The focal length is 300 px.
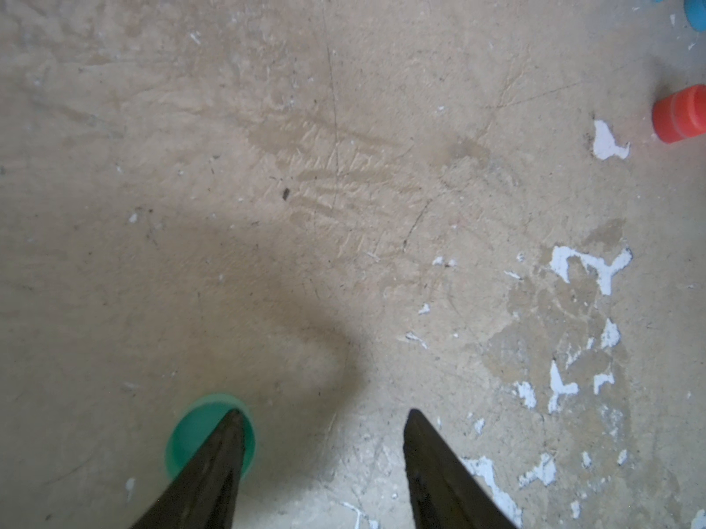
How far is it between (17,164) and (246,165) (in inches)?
2.53

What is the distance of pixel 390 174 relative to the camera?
0.123m

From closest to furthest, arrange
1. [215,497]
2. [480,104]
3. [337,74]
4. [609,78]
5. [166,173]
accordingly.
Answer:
[215,497]
[166,173]
[337,74]
[480,104]
[609,78]

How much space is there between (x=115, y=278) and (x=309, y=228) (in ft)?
0.209

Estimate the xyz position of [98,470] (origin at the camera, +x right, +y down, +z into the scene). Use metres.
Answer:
(-0.075, 0.057, 0.082)

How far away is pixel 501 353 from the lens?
14.1 cm

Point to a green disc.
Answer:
[201, 440]

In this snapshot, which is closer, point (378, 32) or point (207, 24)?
point (207, 24)

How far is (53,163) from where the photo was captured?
0.080m

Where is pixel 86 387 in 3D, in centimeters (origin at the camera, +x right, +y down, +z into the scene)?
(-7.9, 3.4, 8.1)

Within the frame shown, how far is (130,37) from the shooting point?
89 mm

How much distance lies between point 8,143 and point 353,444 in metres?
0.142

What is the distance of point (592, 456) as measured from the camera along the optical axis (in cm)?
16.0

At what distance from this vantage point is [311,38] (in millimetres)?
113

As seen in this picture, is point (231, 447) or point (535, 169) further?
point (535, 169)

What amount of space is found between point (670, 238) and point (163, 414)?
275 millimetres

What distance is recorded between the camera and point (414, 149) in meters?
0.128

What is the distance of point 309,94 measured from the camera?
0.112 metres
